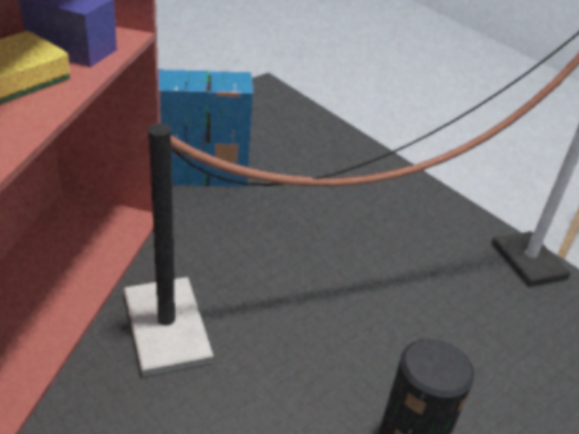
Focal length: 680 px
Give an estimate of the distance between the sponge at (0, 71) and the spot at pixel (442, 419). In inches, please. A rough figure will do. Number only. 20
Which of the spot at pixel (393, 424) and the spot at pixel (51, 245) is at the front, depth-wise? spot at pixel (393, 424)
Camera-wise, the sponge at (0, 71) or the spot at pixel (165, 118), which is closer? sponge at (0, 71)
